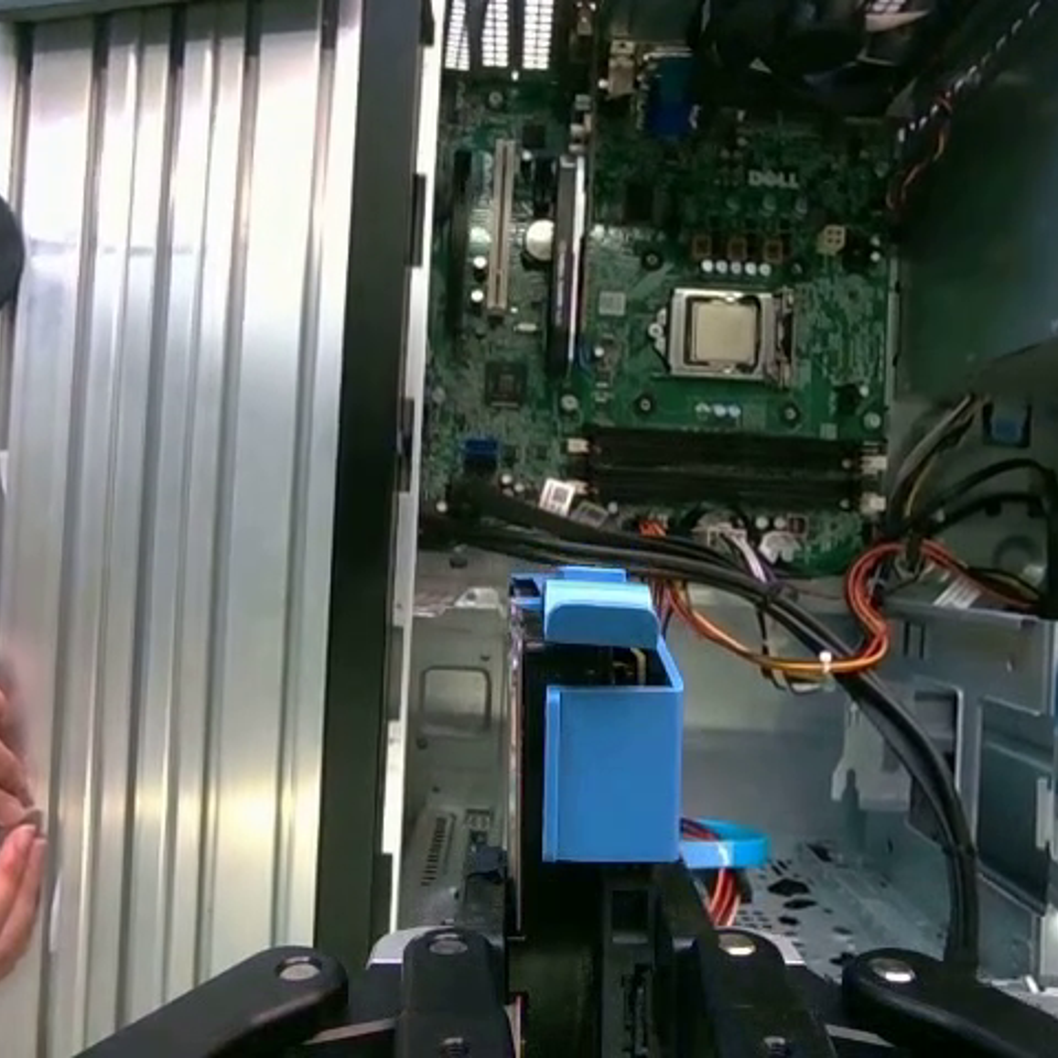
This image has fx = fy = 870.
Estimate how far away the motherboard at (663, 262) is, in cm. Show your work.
Physical size ≈ 22.2 cm
Opposite edges: (648, 512), (677, 48)
Size in pixels = √((677 - 648)² + (512 - 48)²) = 465 px
Depth = focal length · physical size / size in pixels = 870 · 22.2 / 465 = 41.5 cm
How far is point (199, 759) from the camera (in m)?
0.45
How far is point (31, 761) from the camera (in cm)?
45.1
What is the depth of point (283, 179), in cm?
45.7
